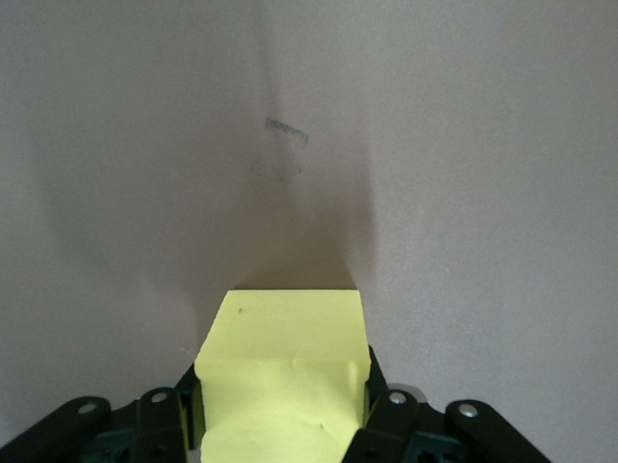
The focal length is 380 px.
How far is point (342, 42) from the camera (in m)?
0.151
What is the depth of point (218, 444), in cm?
13.0
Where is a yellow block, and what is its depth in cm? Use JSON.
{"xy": [282, 362], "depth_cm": 12.3}
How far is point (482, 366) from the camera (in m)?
0.188
